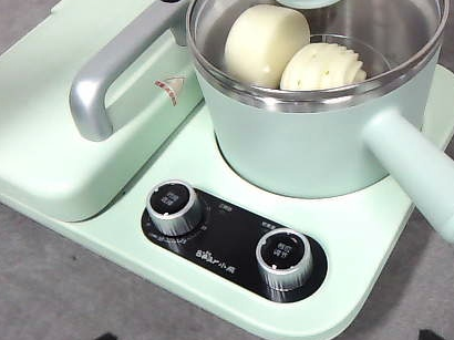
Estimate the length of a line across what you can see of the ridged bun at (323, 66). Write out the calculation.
Physical size ≈ 4.8 cm
Endpoints: (286, 66), (362, 66)
Size in pixels = 362 - 286 = 76 px
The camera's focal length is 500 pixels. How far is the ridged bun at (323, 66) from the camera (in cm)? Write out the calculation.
Depth = focal length × physical size / size in pixels = 500 × 4.8 / 76 = 31.6 cm
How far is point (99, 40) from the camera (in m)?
0.402
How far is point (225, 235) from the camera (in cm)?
32.6
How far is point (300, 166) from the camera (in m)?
0.308
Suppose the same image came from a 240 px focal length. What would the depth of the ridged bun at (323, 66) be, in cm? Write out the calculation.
Depth = focal length × physical size / size in pixels = 240 × 4.8 / 76 = 15.2 cm
